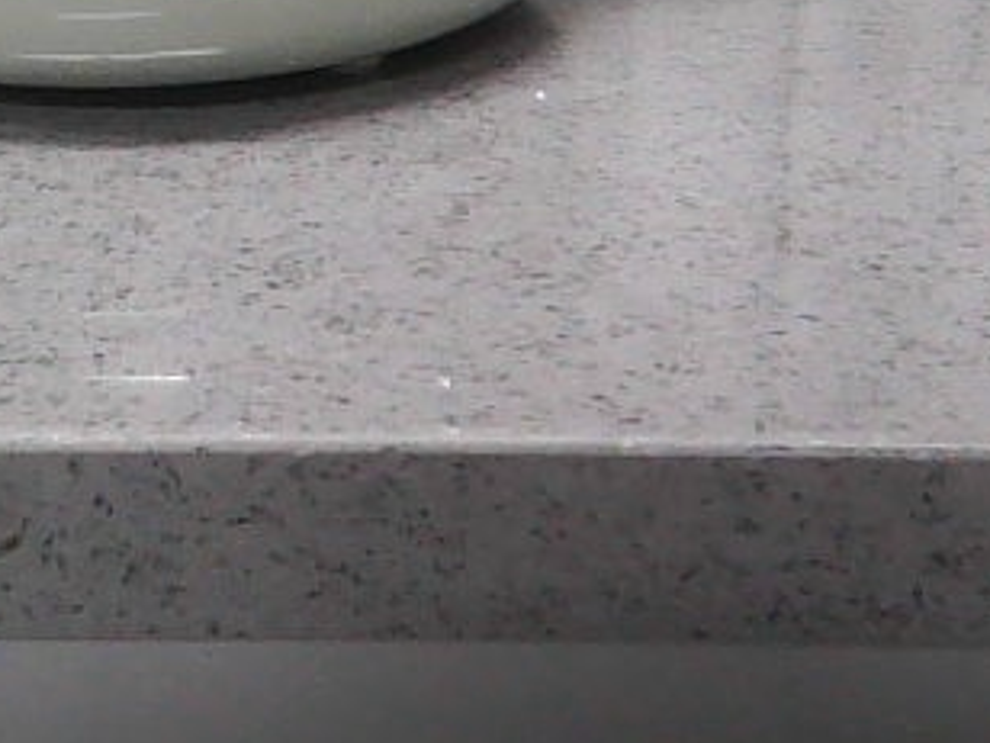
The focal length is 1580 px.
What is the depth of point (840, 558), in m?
0.259
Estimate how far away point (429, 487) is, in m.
0.254
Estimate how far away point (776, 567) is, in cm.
25.9
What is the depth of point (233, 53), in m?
0.357
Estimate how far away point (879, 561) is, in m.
0.259
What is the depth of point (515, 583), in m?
0.261
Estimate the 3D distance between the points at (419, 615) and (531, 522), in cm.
2.6
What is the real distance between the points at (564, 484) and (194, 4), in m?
0.149
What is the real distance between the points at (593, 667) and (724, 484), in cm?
6.0
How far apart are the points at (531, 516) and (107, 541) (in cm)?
6.9
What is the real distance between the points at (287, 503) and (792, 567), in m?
0.083
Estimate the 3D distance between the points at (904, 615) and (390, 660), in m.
0.093
